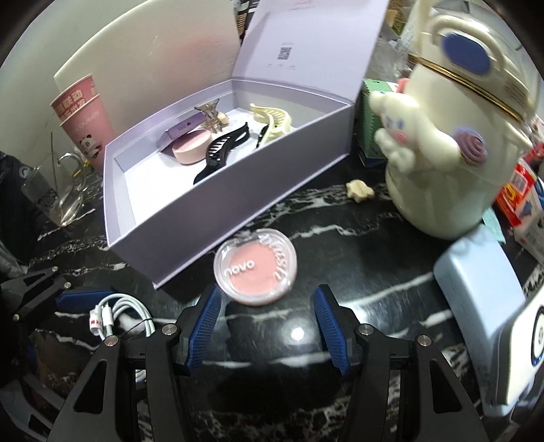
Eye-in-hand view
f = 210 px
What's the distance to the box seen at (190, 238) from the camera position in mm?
139 mm
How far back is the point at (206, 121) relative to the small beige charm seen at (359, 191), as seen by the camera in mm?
85 mm
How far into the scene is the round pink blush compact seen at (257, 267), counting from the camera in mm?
134 mm
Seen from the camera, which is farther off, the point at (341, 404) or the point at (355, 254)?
the point at (355, 254)
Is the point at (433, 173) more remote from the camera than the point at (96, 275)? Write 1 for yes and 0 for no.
0
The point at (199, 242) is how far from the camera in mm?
147 mm
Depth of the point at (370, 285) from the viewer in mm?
124 mm
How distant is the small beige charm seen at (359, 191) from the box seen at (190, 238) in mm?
135 mm
